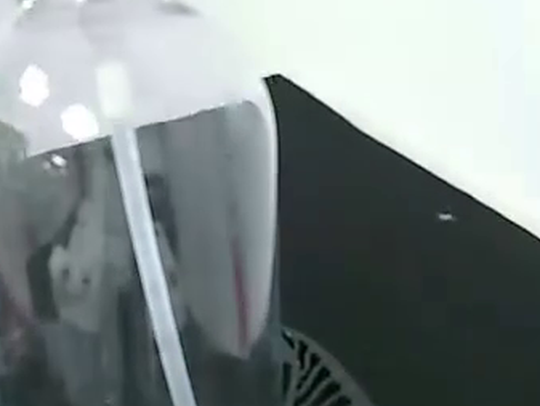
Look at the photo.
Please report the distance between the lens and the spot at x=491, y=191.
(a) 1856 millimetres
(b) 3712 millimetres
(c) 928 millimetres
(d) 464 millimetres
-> d
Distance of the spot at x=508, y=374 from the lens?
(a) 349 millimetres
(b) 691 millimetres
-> a
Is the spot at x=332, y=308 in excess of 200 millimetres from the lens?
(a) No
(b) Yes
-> b
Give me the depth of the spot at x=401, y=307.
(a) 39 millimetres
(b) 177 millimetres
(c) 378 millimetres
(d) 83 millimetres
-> c
